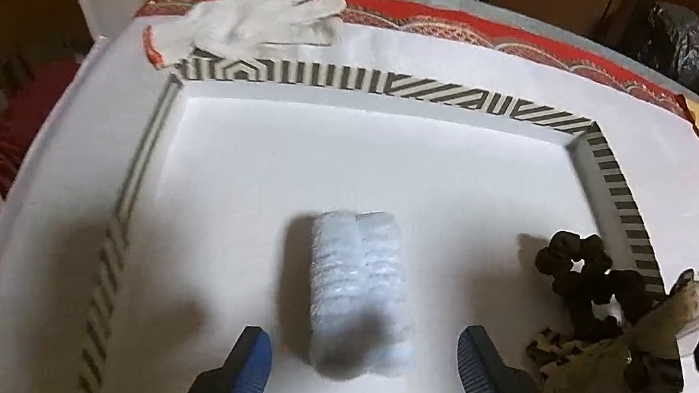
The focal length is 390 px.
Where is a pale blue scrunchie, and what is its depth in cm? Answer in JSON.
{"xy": [360, 293], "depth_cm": 16.6}
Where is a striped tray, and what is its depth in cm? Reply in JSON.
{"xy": [385, 85], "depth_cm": 25.9}
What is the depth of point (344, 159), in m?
0.25
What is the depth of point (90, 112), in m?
0.24
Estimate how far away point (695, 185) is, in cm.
35.8
